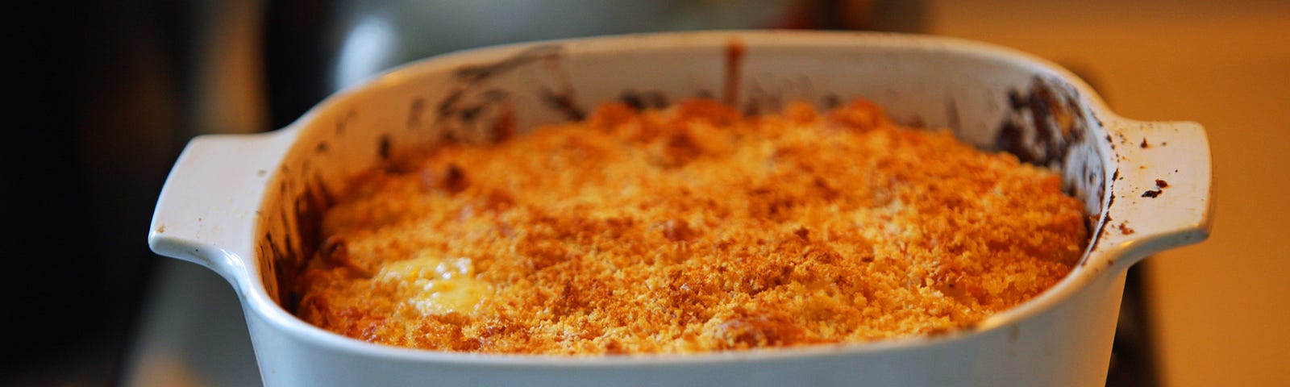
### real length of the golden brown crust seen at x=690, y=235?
~20.6 cm.

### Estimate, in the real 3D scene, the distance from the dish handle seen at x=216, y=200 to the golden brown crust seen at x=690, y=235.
~12.2 cm.

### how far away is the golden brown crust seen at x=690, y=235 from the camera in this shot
~37.2 cm.

